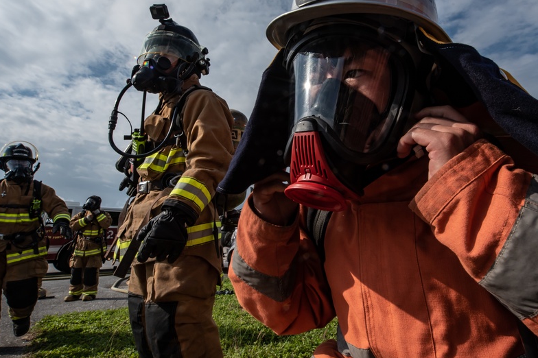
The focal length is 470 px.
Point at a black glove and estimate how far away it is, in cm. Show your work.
Pixel: (166, 233)
Edge pixels: (143, 261), (188, 207)
Size in the image = √((188 - 143)² + (261 - 207)²) = 70 px
Actual size ≈ 27.0 cm
Depth = focal length · actual size / size in the image = 470 · 27.0 / 70 = 181.3 cm
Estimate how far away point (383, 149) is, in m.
1.082
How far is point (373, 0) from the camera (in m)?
1.176
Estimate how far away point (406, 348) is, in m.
1.022
